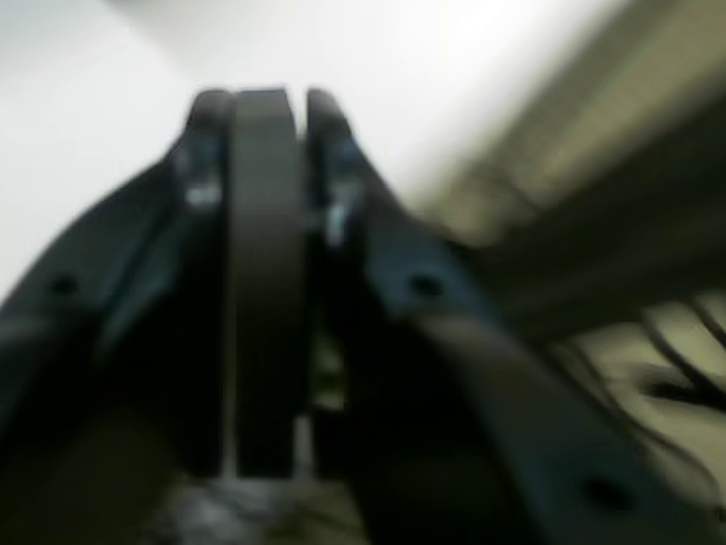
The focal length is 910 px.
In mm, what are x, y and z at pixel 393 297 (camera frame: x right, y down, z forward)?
(2, 2, 85)

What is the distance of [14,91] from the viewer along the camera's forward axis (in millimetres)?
173

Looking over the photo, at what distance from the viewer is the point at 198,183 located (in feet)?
0.313

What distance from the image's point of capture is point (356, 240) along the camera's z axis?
9.3 centimetres

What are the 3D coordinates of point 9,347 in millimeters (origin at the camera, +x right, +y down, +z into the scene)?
(-30, 6, 75)

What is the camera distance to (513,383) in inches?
3.00

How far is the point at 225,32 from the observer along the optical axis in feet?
0.599

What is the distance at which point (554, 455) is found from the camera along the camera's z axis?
0.070 metres

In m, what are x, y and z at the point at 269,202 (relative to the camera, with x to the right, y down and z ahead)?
(-0.010, -0.008, 0.095)

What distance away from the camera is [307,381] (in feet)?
0.323

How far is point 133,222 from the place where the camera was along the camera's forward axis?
9.2cm

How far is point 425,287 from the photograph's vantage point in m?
0.088
